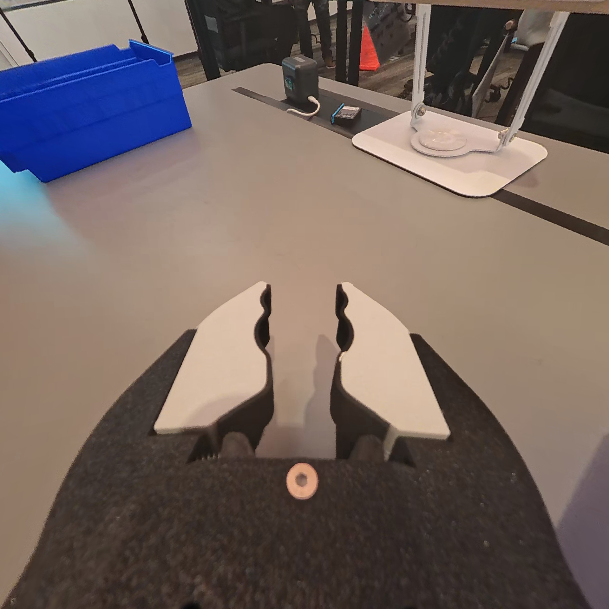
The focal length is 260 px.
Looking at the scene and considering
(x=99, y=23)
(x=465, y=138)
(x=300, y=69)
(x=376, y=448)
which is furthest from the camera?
(x=99, y=23)

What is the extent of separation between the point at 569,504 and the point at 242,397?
0.650ft

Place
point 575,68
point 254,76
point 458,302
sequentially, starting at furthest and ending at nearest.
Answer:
point 575,68 > point 254,76 > point 458,302

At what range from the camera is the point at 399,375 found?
0.252 feet

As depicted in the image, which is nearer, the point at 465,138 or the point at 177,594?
the point at 177,594

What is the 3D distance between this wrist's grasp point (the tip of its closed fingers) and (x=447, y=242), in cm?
19.7

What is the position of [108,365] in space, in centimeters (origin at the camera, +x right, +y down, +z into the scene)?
(-16.5, 5.1, 21.4)

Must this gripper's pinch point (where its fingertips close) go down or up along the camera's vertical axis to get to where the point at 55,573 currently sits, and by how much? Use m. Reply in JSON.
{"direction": "down", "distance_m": 0.052}

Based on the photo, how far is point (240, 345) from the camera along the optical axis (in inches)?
3.39

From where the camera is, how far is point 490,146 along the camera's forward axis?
34.8cm

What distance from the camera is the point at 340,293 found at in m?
0.119

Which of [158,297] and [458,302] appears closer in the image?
[458,302]

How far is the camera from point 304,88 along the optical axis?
0.483 meters

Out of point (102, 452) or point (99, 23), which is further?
point (99, 23)

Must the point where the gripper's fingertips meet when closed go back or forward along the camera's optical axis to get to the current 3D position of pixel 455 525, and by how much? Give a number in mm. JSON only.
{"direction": "back", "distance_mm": 99}

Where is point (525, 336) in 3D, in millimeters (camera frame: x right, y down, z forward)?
(172, 25, 198)

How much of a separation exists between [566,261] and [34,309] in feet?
1.692

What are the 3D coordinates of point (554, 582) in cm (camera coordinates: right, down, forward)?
(4.0, 4.5, 4.1)

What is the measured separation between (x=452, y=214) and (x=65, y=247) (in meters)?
0.458

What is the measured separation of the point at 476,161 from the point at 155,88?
0.503 metres

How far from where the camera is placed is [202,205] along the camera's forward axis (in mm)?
337

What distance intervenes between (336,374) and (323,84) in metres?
0.709

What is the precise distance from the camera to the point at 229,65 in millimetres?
1959

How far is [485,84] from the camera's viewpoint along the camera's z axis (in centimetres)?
114.1

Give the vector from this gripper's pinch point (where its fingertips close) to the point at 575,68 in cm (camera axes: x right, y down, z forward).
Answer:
(75.3, -64.4, 56.6)

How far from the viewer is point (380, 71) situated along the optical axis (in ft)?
9.486

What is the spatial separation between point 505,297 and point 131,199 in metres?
0.461
